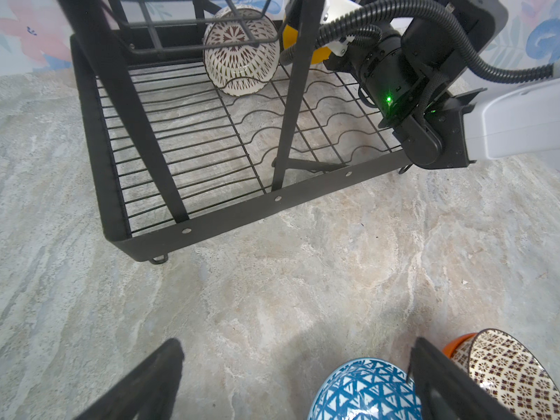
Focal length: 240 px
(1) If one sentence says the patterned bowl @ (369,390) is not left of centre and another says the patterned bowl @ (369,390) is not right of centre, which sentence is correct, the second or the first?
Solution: the first
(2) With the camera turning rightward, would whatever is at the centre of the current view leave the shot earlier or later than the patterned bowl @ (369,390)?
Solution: earlier
